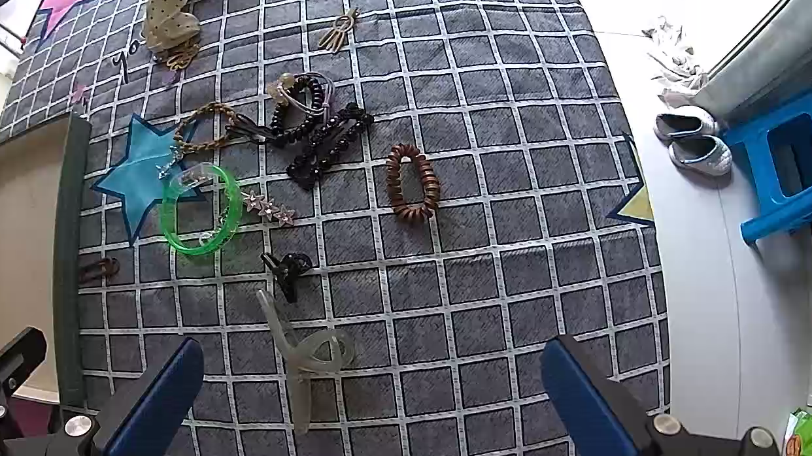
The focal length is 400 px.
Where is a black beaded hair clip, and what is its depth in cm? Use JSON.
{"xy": [333, 137], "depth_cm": 32.1}
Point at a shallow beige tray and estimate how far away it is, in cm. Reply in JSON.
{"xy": [27, 193], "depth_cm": 34.2}
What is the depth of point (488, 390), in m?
0.27
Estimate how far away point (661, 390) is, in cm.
24.8
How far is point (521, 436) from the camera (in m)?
0.26
